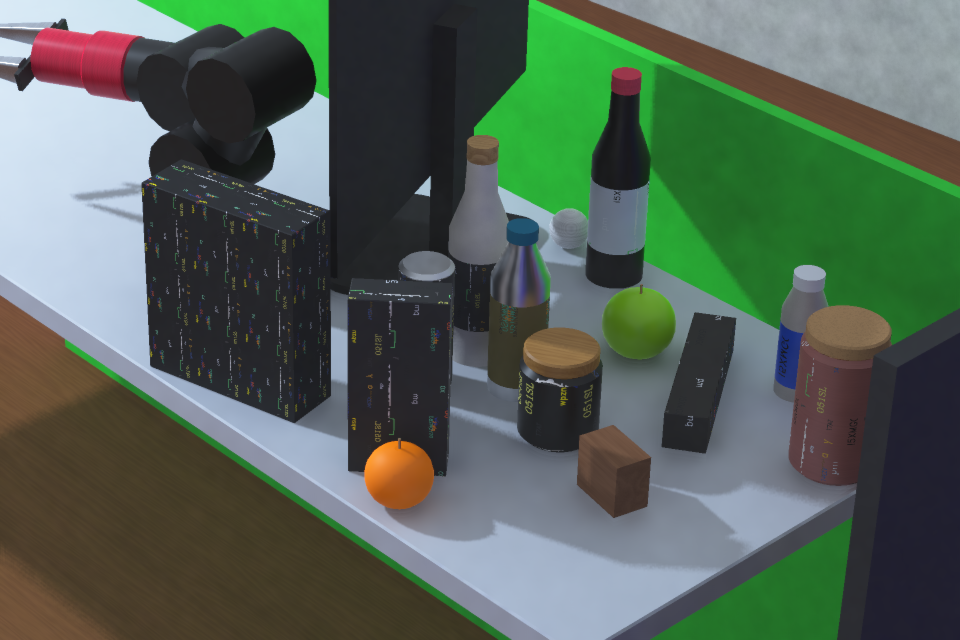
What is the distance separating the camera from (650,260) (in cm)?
283.4

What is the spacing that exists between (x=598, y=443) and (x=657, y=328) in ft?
0.736

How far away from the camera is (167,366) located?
7.792 ft

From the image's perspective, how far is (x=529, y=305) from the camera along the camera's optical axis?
7.544ft

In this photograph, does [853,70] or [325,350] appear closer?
[325,350]

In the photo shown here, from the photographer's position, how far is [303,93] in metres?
2.411

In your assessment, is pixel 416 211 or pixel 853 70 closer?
pixel 416 211

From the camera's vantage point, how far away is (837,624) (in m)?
2.812

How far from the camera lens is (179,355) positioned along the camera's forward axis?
235.9 cm

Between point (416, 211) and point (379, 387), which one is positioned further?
point (416, 211)

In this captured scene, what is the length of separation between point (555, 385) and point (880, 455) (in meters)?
0.602

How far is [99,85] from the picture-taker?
2552mm

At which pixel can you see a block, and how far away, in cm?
[613, 471], 217.3 cm

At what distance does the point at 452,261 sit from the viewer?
2.320m

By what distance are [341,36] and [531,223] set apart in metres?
0.252

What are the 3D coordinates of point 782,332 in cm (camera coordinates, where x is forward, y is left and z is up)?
(234.1, -28.8, -1.2)

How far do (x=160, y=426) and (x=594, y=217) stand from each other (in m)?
1.396

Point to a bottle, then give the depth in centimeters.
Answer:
(619, 190), 248.5 centimeters

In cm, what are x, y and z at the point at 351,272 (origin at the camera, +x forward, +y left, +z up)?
(253.8, 13.3, 4.9)
